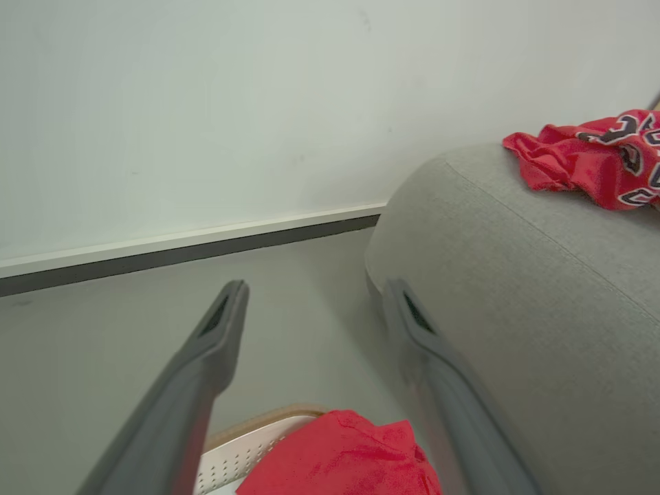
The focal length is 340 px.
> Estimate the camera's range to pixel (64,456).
Approximately 36.5 centimeters.
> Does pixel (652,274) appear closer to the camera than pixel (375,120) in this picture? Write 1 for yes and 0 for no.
1
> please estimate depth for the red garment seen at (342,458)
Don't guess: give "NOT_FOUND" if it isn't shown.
Roughly 31.9 centimeters from the viewpoint.
